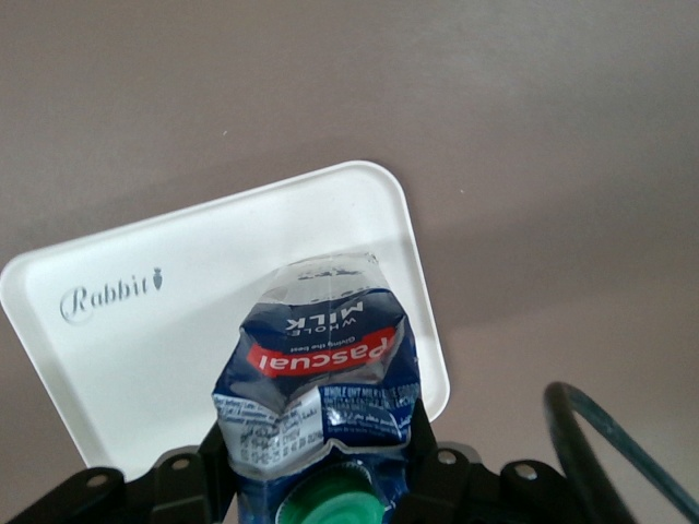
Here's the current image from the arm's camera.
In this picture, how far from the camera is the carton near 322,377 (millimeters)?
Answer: The depth is 127 mm.
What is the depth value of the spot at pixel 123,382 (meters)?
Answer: Roughly 0.329 m.
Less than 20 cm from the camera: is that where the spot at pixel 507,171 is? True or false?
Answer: false
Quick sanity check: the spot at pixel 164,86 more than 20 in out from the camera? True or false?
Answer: false
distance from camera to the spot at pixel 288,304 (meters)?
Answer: 0.171 m or so.
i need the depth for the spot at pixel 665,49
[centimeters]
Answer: Roughly 28.4 cm from the viewpoint.
